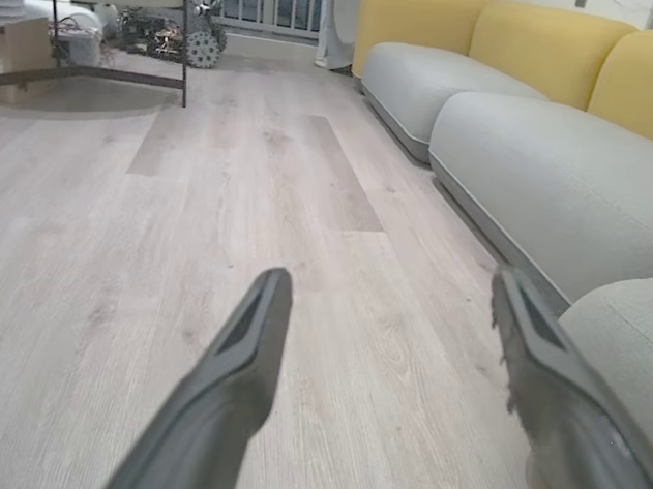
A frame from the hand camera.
Could you tell me how far apart point x=415, y=165 and point x=577, y=26 really are? Round it. 0.9 meters
Let me know the depth of point x=577, y=26. Round it. 1.9 meters
between point x=115, y=46 and point x=415, y=165 which is further from camera Point x=115, y=46
What's the 3D distance point x=115, y=46 to point x=621, y=79? Round it. 2.8 meters
Not the pixel distance, the real one: how far is point x=5, y=430 from point x=383, y=39? Round it. 2.6 meters
Camera distance of point x=383, y=39? Round it. 2.8 meters
